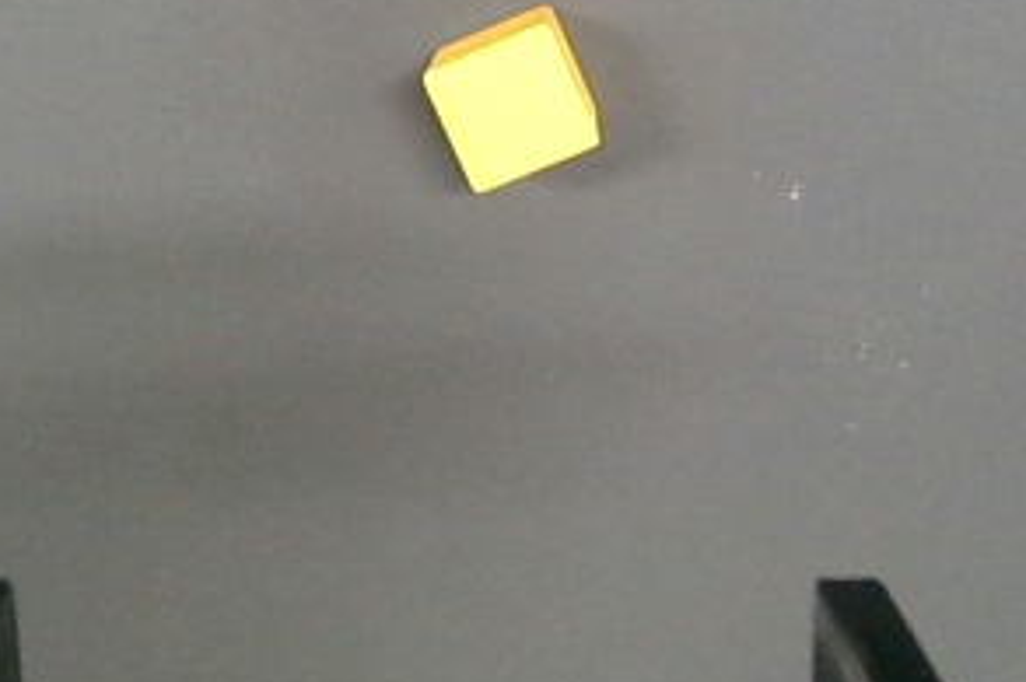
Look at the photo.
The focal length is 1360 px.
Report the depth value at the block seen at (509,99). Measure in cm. 49.4
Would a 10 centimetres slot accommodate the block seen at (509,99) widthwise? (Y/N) Y.
